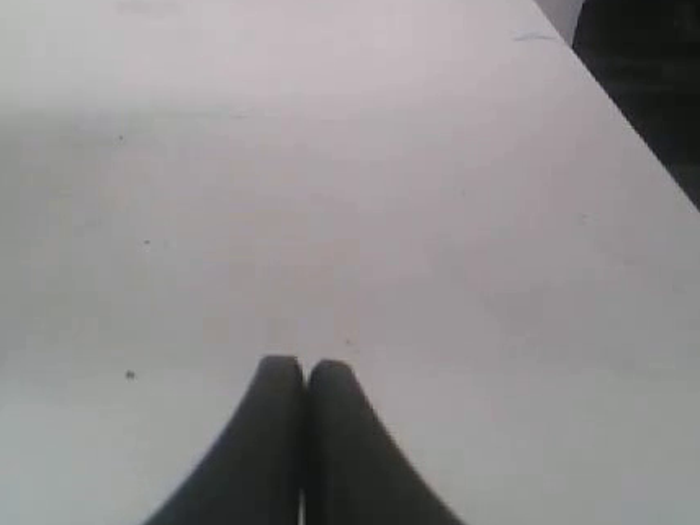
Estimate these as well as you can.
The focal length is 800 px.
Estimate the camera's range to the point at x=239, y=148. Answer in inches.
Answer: 18.2in.
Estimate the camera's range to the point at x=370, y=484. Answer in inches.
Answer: 3.3in.
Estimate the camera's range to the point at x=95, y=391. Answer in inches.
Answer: 12.8in.
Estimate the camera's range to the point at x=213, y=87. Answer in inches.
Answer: 20.2in.
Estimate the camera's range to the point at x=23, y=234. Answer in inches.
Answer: 15.4in.
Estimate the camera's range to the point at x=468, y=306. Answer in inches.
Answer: 14.9in.
